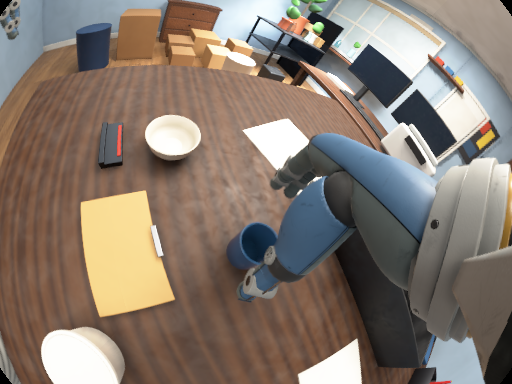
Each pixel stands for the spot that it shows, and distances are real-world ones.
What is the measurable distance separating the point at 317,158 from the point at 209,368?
380mm

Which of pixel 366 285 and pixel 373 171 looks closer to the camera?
pixel 373 171

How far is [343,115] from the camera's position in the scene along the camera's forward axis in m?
1.12

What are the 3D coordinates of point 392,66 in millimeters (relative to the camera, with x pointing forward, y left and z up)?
(1230, -1381, 1269)

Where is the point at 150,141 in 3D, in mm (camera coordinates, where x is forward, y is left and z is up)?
(373, 242, 116)

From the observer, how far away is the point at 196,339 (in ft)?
0.81

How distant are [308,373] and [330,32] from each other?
3885 millimetres

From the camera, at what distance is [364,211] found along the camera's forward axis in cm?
8.4

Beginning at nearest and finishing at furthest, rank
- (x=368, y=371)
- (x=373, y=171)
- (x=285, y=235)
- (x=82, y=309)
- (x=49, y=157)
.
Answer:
(x=373, y=171) < (x=285, y=235) < (x=82, y=309) < (x=49, y=157) < (x=368, y=371)

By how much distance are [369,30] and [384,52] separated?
565 millimetres

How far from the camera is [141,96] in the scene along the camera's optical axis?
45.2 centimetres

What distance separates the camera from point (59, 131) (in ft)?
0.91

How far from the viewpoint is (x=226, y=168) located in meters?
0.46

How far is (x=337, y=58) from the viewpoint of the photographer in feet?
9.16

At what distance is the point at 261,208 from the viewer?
1.470ft

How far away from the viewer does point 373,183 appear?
83 millimetres

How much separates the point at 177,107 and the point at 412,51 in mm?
3489

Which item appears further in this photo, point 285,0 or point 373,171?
point 285,0

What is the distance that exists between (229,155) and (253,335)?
429mm

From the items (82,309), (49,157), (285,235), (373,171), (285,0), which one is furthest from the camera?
(285,0)

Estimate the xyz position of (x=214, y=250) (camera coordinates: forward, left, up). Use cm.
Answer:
(35.0, 8.2, -11.5)

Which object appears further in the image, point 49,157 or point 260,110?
point 260,110

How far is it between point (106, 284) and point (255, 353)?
11.94 inches
